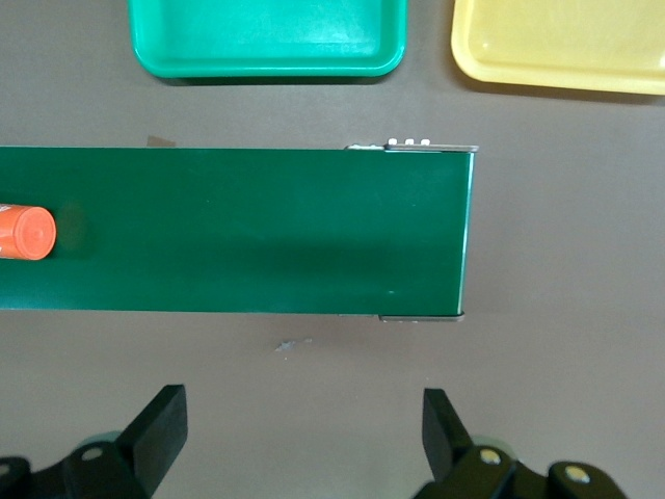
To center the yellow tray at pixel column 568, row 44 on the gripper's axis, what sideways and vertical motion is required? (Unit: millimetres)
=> 240 mm right; 233 mm up.
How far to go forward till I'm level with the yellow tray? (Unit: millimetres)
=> Roughly 249 mm.
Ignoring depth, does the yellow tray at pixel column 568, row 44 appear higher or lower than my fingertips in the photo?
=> Higher.
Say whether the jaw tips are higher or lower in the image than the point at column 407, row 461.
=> Higher.
